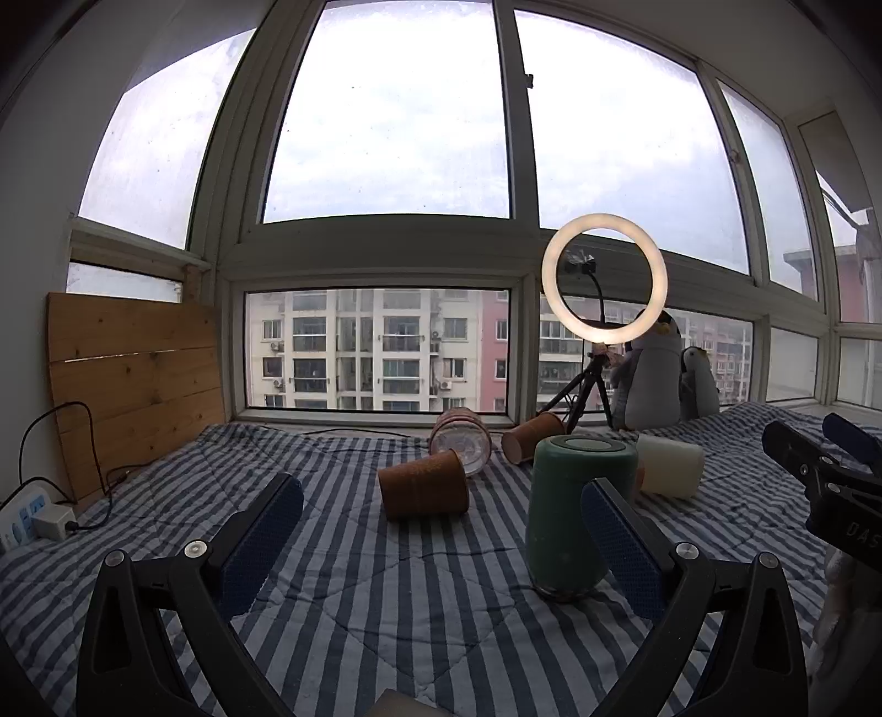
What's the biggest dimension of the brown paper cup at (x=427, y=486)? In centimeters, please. I make the brown paper cup at (x=427, y=486) about 8.4 cm.
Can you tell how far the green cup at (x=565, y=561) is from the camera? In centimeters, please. Its depth is about 19.6 cm.
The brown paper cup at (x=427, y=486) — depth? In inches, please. It's about 12.7 in away.
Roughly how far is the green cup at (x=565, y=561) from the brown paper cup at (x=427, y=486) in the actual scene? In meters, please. roughly 0.161 m
